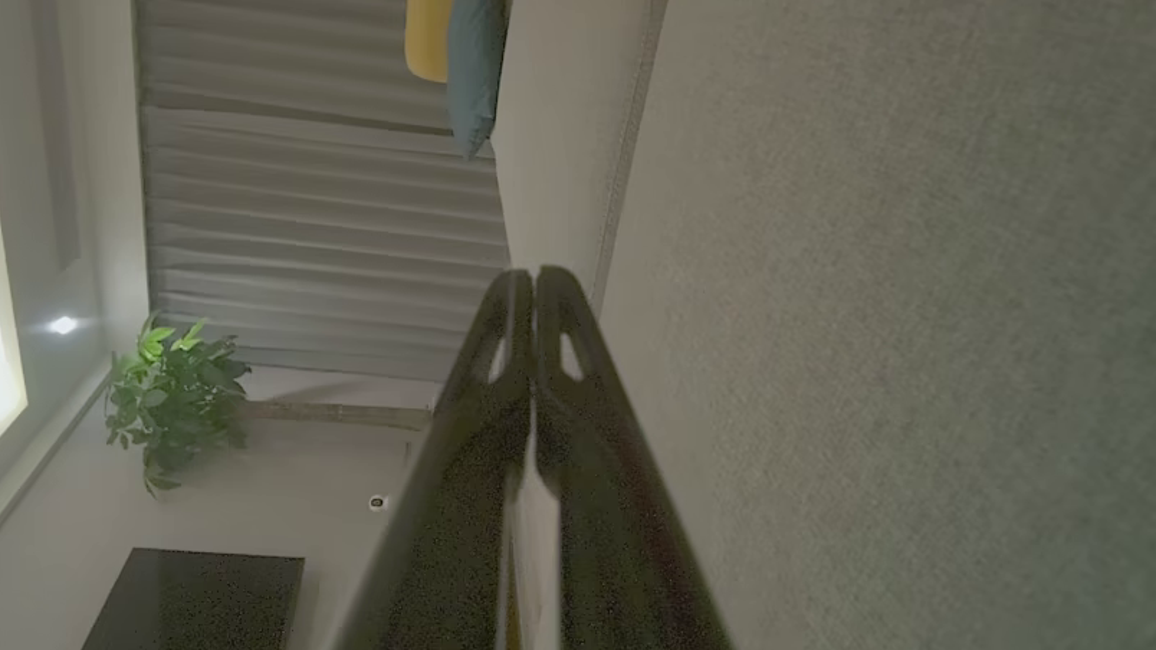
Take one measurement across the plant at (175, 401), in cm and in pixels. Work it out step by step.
Actual span ~ 74.6 cm
Opposite edges: (169, 488), (181, 336)
Apparent span = sqrt((181 - 169)**2 + (488 - 336)**2) = 152 px
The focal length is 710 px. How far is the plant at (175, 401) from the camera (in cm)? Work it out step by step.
Depth = focal length * actual span / apparent span = 710 * 74.6 / 152 = 348.5 cm
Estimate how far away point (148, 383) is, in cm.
348.1
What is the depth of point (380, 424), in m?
3.79
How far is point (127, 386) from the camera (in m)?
3.48
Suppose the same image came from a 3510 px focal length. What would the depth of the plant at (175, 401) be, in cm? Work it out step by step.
Depth = focal length * actual span / apparent span = 3510 * 74.6 / 152 = 1722.7 cm
